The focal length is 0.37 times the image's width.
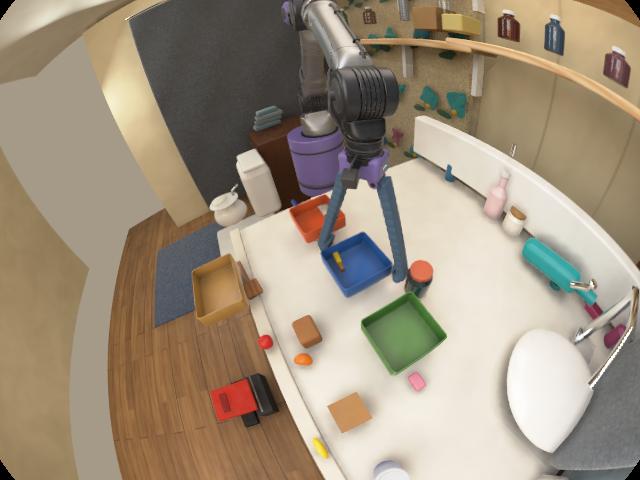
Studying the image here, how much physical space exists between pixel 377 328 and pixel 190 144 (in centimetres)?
230.2

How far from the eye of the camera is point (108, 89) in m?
1.221

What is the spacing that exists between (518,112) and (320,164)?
1167mm

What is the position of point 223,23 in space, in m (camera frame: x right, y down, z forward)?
(-0.845, -1.896, 1.296)

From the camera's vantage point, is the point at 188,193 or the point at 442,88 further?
the point at 188,193

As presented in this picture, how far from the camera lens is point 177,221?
8.220ft

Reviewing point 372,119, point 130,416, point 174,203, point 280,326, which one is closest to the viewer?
point 372,119

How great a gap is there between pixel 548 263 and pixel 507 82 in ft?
3.369

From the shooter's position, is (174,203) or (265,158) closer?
(265,158)

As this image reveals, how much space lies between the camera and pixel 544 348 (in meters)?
0.322

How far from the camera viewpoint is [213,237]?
2279 millimetres

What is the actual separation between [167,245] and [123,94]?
176.5 centimetres

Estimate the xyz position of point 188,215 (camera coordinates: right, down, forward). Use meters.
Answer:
(-1.602, -0.299, 2.535)

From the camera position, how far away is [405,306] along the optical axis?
516 mm

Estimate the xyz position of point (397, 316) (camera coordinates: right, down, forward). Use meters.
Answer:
(0.180, 0.177, 0.503)

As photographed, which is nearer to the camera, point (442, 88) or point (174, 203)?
point (442, 88)

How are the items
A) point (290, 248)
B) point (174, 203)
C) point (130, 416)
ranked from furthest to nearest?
point (174, 203), point (130, 416), point (290, 248)

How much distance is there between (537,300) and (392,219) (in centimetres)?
55.7

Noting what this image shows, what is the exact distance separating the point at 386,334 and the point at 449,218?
49.9 centimetres

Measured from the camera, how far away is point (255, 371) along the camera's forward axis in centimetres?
133.2

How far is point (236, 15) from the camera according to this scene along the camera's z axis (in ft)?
4.226

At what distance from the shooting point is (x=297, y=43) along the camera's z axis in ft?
5.572

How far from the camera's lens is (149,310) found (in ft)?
5.781
